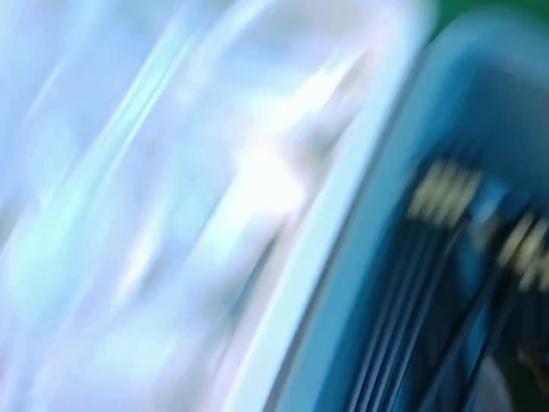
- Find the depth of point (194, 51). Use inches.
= 13.7
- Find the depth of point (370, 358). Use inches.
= 14.1
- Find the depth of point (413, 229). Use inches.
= 15.2
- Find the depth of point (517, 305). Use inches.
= 14.9
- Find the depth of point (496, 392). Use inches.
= 3.9
